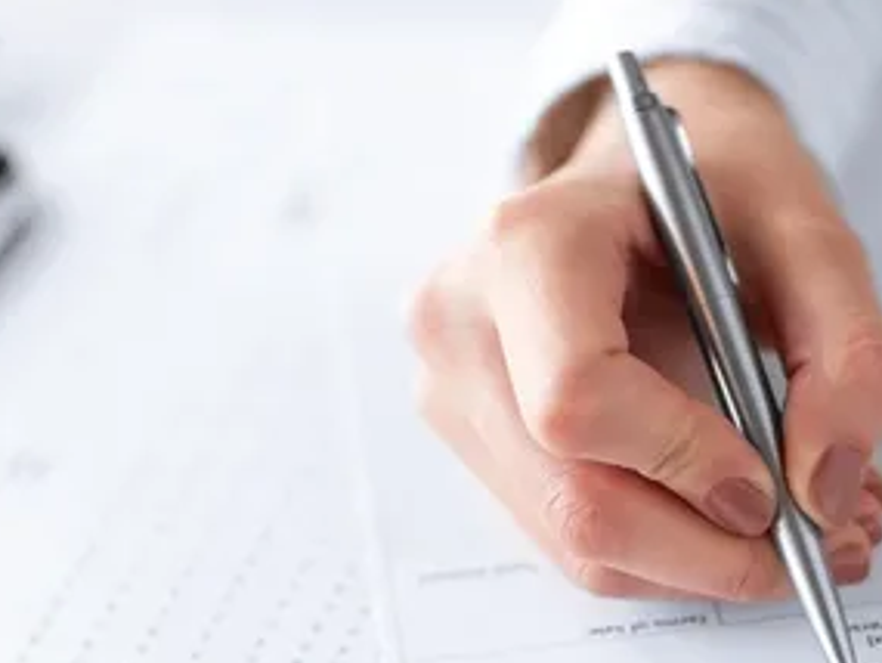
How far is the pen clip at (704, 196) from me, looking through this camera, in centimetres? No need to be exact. 65 cm
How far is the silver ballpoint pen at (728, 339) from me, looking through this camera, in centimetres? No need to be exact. 64 cm
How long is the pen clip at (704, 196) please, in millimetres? 35 mm
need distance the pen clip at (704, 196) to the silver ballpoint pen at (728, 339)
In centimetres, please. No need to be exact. 3 cm
